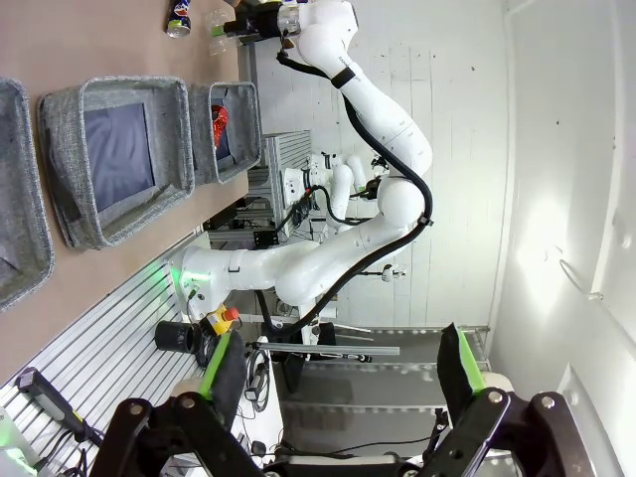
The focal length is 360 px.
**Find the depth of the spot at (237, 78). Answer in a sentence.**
The estimated depth of the spot at (237, 78) from the camera is 98.2cm.

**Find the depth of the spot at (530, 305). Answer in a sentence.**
The estimated depth of the spot at (530, 305) from the camera is 293.4cm.

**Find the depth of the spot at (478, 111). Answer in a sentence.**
The estimated depth of the spot at (478, 111) from the camera is 324.1cm.

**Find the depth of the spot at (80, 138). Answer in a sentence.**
The estimated depth of the spot at (80, 138) from the camera is 34.1cm.

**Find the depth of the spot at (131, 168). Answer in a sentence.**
The estimated depth of the spot at (131, 168) from the camera is 55.2cm.

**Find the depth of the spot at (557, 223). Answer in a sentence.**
The estimated depth of the spot at (557, 223) from the camera is 242.4cm.

